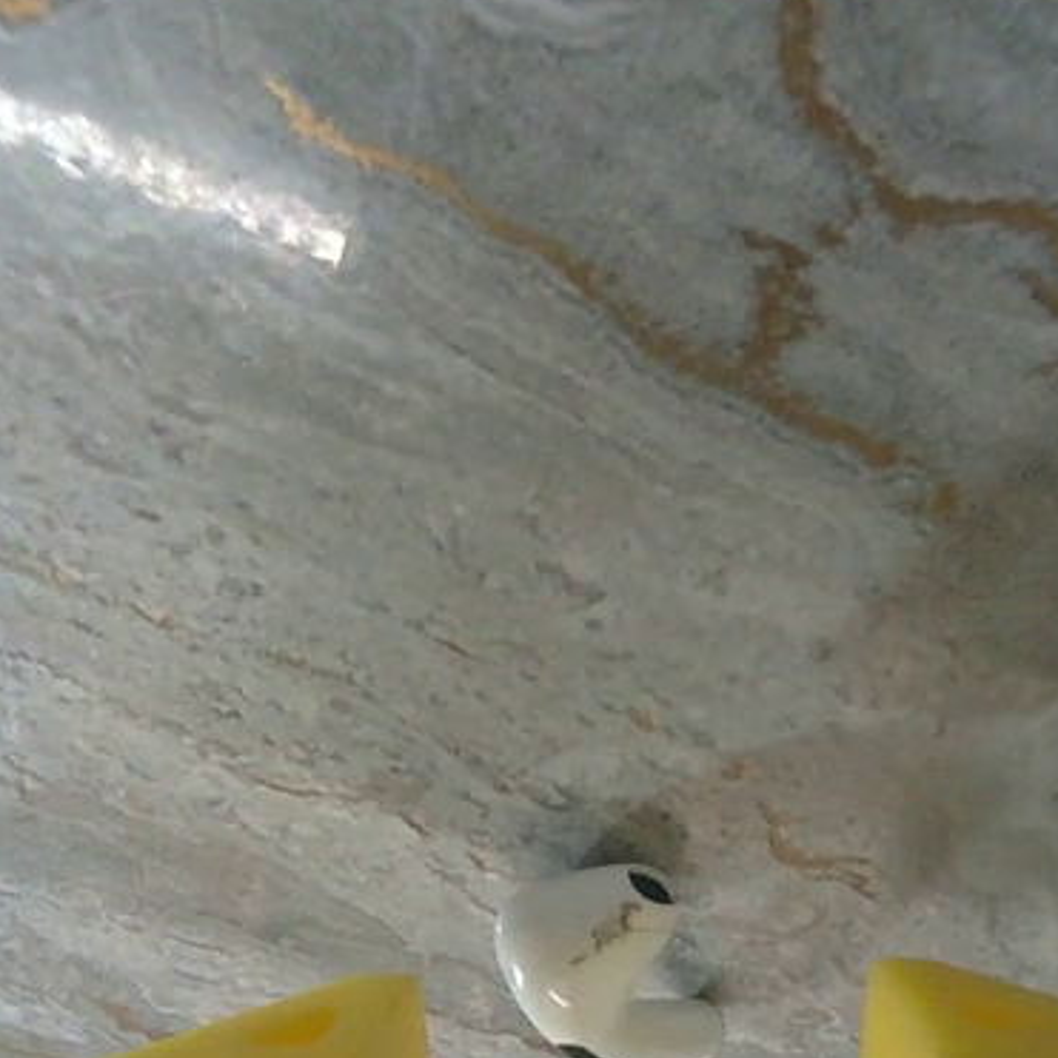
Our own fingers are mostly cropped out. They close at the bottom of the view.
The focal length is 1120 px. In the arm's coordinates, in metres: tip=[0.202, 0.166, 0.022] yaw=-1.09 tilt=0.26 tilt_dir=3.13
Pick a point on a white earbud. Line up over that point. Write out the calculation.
White earbud: pixel (583, 936)
Going straight down, the gripper lands at: (653, 962)
Error right in the image ≈ -0.006 m
Error up in the image ≈ 0.004 m
Image right, in the arm's axes = (cos(yaw), sin(yaw)) = (cos(-1.09), sin(-1.09)) = (0.462, -0.887)
Image up, in the arm's axes = (-sin(yaw), cos(yaw)) = (0.887, 0.462)
Move = error right * image right + error up * image up = -0.006 * (0.462, -0.887) + 0.004 * (0.887, 0.462) = (0.001, 0.007) m
New position = tip + move = (0.202, 0.166) + (0.001, 0.007) = (0.203, 0.173) m
Distance to move = sqrt(0.001^2 + 0.007^2) = 0.007 m
Lined up before moving (within 0.02 m)? 0.007 < 0.02, so yes
